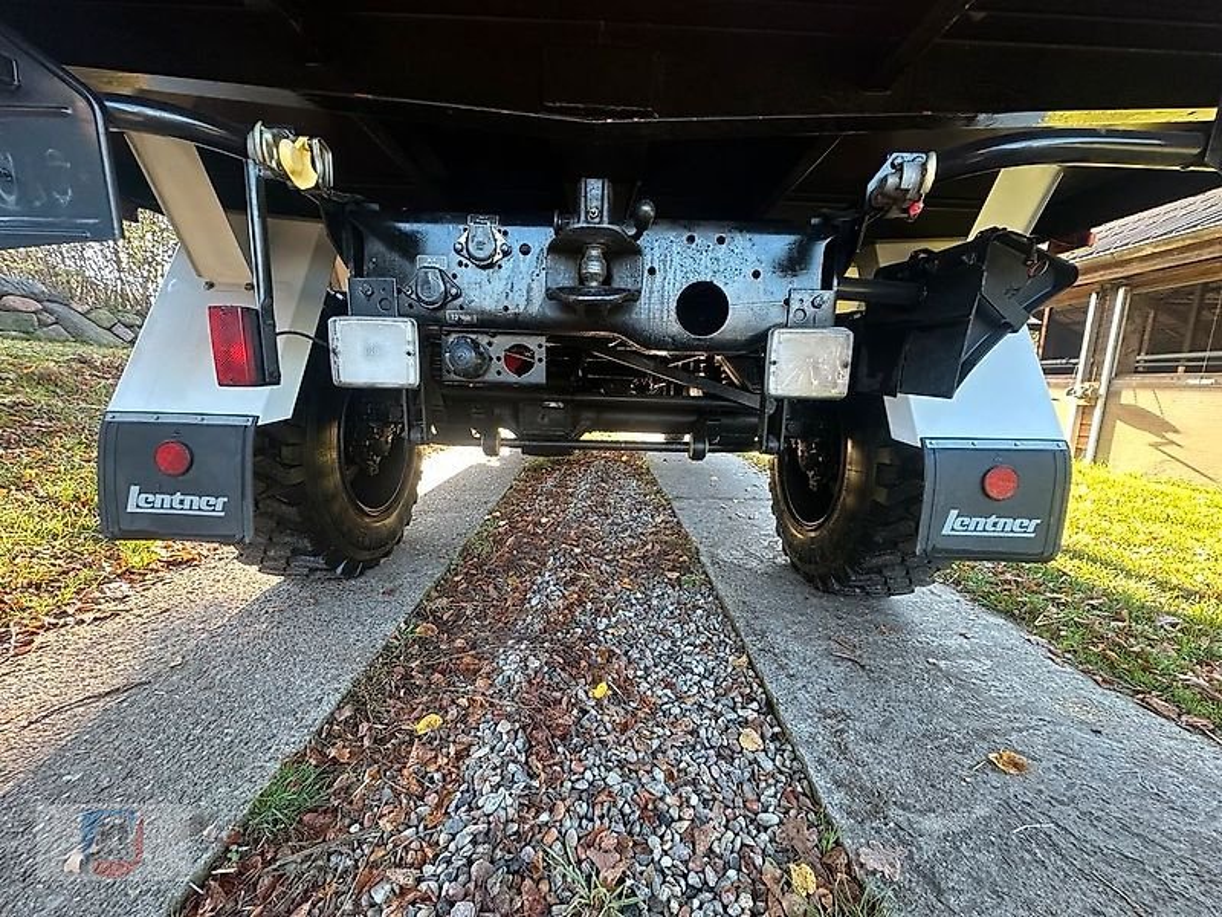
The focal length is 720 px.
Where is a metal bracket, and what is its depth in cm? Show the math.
Pixel: (261, 272)
Opposite edges: (251, 161), (272, 384)
Apparent span = sqrt((272 - 251)**2 + (384 - 161)**2) = 224 px
True span ~ 44.0 cm
Distance from the camera = focal length * true span / apparent span = 720 * 44.0 / 224 = 141.4 cm
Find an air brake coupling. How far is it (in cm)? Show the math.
Pixel: (292, 156)
Opposite edges: (249, 135), (332, 178)
Apparent span = sqrt((332 - 249)**2 + (178 - 135)**2) = 93 px
True span ~ 17.0 cm
Distance from the camera = focal length * true span / apparent span = 720 * 17.0 / 93 = 131.6 cm
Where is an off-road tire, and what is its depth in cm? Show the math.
Pixel: (321, 491)
Opposite edges: (324, 311), (330, 570)
Apparent span = sqrt((330 - 324)**2 + (570 - 311)**2) = 259 px
True span ~ 79.4 cm
Distance from the camera = focal length * true span / apparent span = 720 * 79.4 / 259 = 220.7 cm
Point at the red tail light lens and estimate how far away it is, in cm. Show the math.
Pixel: (234, 344)
Opposite edges: (228, 306), (242, 384)
Apparent span = sqrt((242 - 228)**2 + (384 - 306)**2) = 79 px
True span ~ 17.4 cm
Distance from the camera = focal length * true span / apparent span = 720 * 17.4 / 79 = 158.6 cm
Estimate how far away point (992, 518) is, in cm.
174.5
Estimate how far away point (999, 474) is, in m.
1.747
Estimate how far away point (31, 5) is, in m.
1.314
